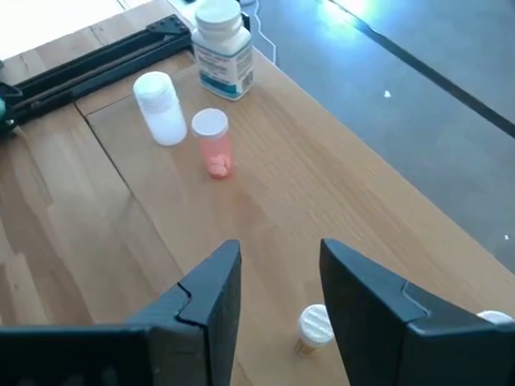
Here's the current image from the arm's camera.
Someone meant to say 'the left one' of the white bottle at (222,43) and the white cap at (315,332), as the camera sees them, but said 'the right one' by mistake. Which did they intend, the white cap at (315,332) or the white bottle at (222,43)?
the white bottle
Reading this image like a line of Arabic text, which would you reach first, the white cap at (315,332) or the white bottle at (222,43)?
the white cap
